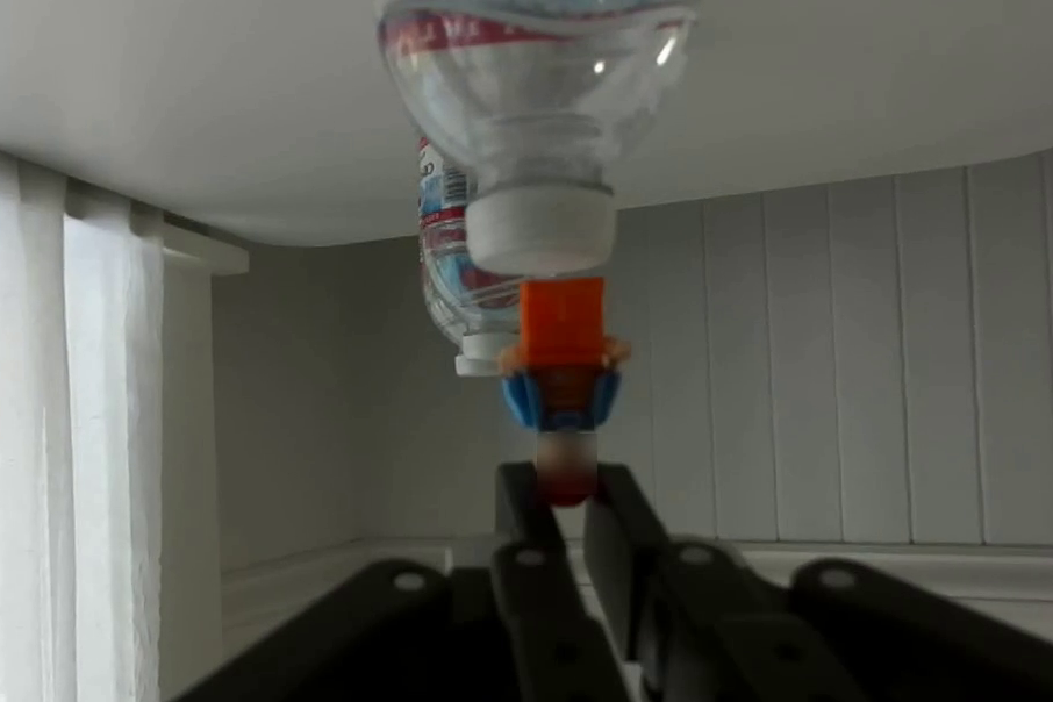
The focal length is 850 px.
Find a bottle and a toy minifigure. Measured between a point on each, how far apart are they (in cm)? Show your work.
Bottle: pixel (534, 67), depth ≈ 15.0 cm
Toy minifigure: pixel (560, 364), depth ≈ 15.6 cm
Gap in the image plane ≈ 5.2 cm
Depth gap = 15.6 − 15.0 = 0.6 cm
Total distance = √(gap in the image plane² + depth gap²) = √(5.2² + 0.6²) = 5.2 cm
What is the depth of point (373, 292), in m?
1.333
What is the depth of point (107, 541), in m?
0.806
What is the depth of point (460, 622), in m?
0.120
